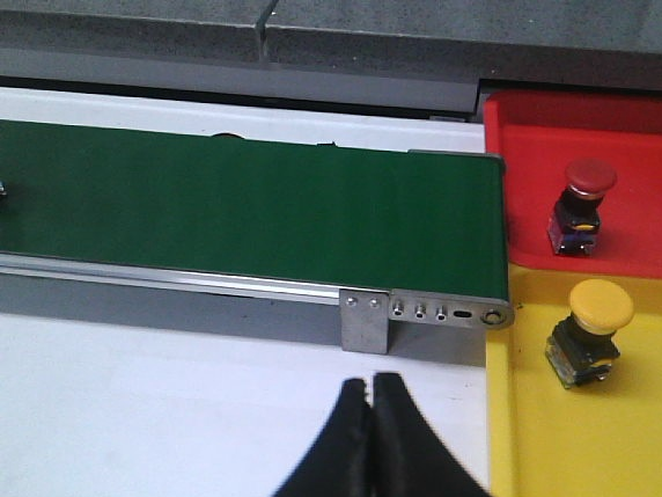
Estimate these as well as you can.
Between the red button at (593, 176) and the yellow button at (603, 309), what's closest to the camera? the yellow button
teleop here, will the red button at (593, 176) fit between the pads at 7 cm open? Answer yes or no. yes
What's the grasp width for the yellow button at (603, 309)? 3.6 cm
